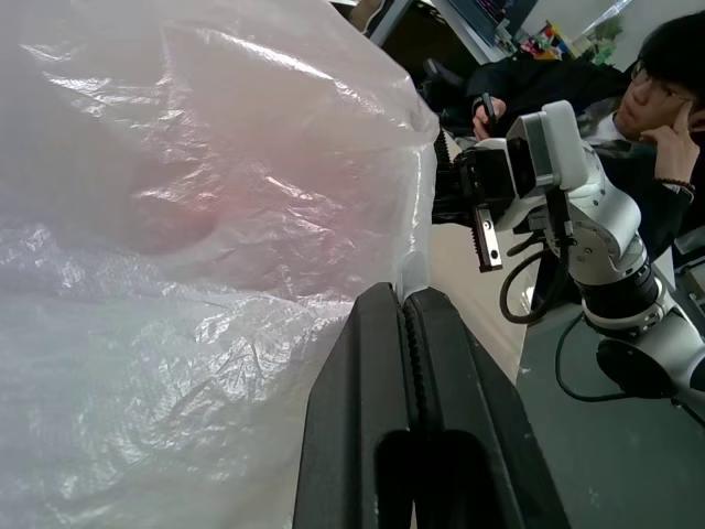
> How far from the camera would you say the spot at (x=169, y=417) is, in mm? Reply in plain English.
In this image, the depth of the spot at (x=169, y=417) is roughly 96 mm.
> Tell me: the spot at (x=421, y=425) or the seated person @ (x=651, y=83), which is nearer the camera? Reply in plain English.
Out of the spot at (x=421, y=425) and the seated person @ (x=651, y=83), closest to the camera is the spot at (x=421, y=425).
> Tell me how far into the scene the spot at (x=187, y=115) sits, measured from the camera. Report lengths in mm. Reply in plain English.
In this image, the depth of the spot at (x=187, y=115) is roughly 135 mm.
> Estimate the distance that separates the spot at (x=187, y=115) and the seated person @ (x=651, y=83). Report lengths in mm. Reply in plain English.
The distance separating the spot at (x=187, y=115) and the seated person @ (x=651, y=83) is roughly 1078 mm.
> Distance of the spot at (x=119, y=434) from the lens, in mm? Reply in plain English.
Looking through the camera, the spot at (x=119, y=434) is about 93 mm away.
